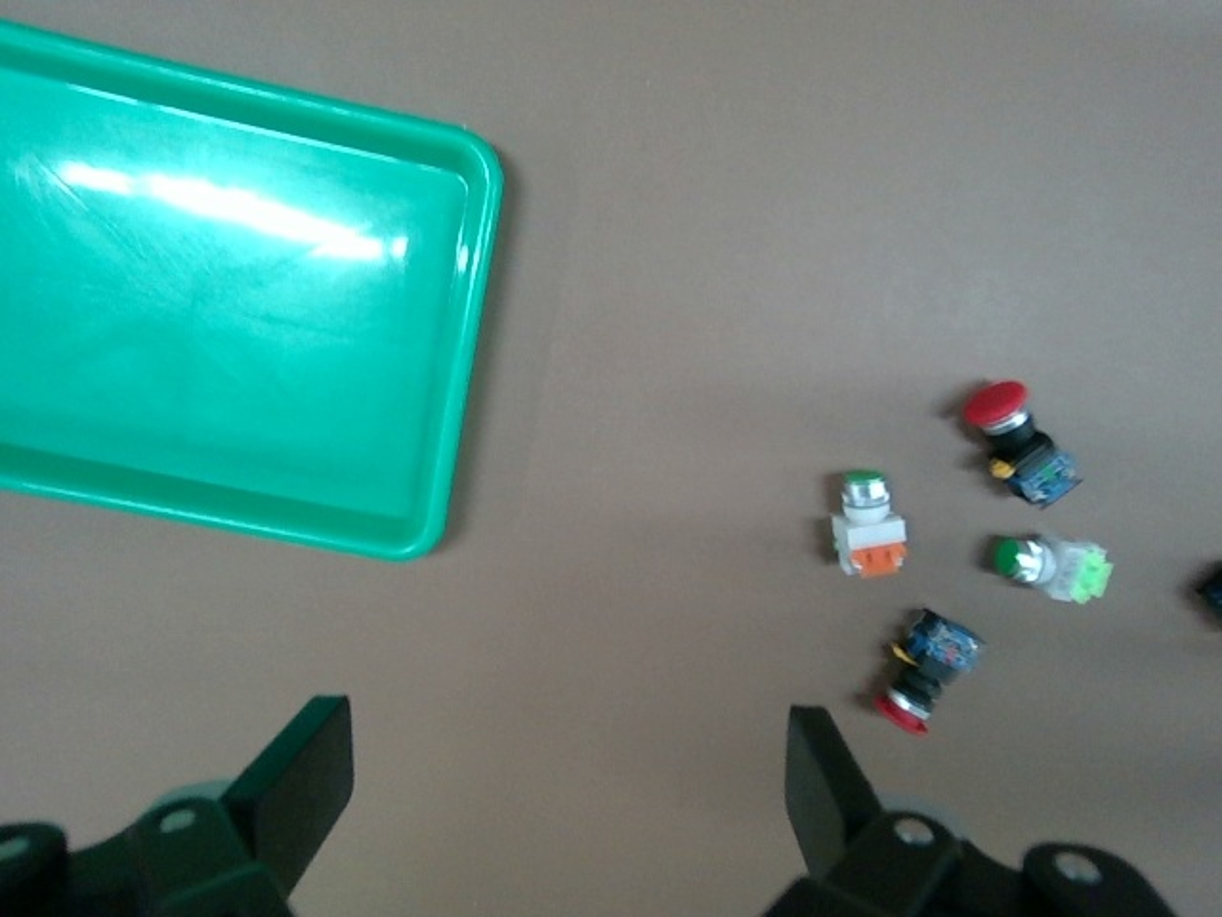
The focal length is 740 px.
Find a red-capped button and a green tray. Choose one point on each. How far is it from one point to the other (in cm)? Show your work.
Red-capped button: at (999, 400), depth: about 44.8 cm
Green tray: at (243, 266), depth: about 42.9 cm
Gap in the image plane: about 45.7 cm
Depth gap = 44.8 - 42.9 = 1.9 cm
Distance = sqrt(gap in the image plane^2 + depth gap^2) = sqrt(45.7^2 + 1.9^2) = 45.7 cm
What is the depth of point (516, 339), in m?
0.448
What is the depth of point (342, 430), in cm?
45.4
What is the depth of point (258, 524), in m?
0.441
